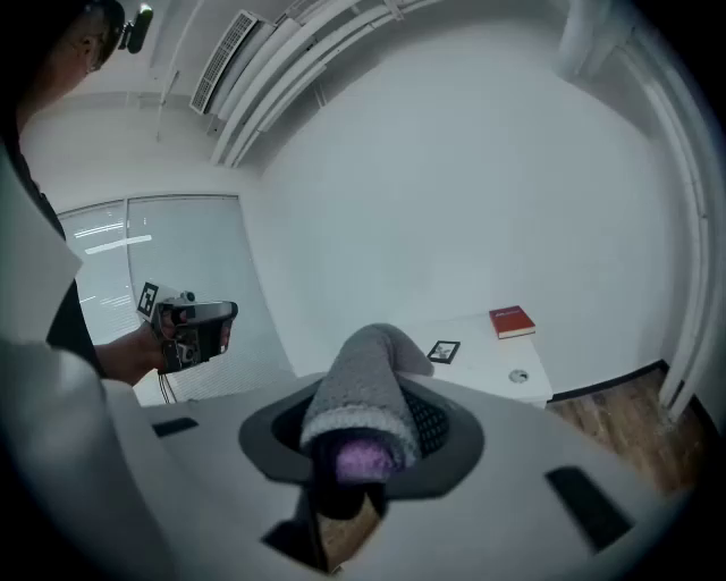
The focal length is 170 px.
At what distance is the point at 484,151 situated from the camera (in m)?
0.625

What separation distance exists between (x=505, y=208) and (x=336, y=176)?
109.3 centimetres

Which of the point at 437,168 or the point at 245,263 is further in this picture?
the point at 245,263

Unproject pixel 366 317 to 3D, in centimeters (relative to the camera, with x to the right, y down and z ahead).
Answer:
(2.0, 21.6, 126.1)

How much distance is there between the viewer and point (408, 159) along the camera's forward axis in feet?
2.759

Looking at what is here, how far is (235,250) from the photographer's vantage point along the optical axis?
4.558ft

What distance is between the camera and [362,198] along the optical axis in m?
1.056

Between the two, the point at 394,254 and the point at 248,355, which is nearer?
the point at 394,254

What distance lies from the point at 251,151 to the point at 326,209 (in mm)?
1537

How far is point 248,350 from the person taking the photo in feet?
4.368

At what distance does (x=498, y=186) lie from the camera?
650 mm

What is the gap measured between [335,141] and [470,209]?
1.072m

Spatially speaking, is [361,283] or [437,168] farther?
[361,283]

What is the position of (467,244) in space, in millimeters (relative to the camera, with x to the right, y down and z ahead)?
(548, -231, 811)

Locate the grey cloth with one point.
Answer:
(361,386)

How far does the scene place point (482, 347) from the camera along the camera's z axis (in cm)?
60.2

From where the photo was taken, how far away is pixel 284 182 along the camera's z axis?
1410 mm

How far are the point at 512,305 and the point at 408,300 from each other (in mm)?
597
